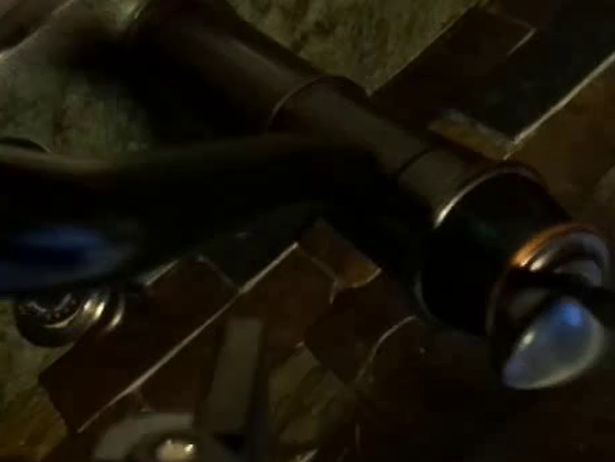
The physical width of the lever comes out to 1.2 inches.
